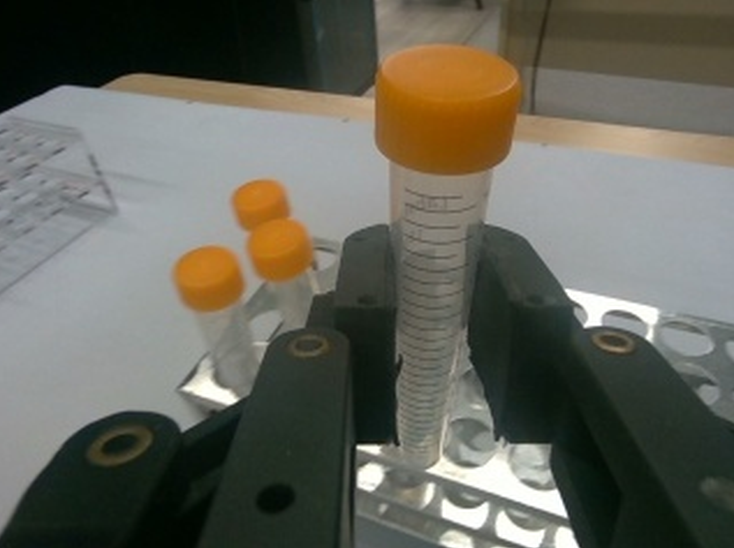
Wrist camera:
To widen the gap between the orange-capped tube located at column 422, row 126 and the orange cap located at column 209, row 285, which way in the picture should the orange-capped tube be slid, left or right?
Options: right | left
right
If you spun the picture half a turn, which of the orange-capped tube or the orange cap located at column 209, row 285 would sit higher in the frame?
Options: the orange cap | the orange-capped tube
the orange cap
In this frame rotated by 180 degrees, is the orange cap located at column 209, row 285 to the left or right of the orange-capped tube?
Options: right | left
right
If the orange-capped tube gets picked up only if it is not closer to the camera than the orange cap located at column 209, row 285, does the orange-capped tube get picked up?
Options: yes | no
no
Should the photographer's focus distance for the orange cap located at column 209, row 285 be set nearer or farther compared with that for the orange-capped tube?
Options: nearer | farther
farther
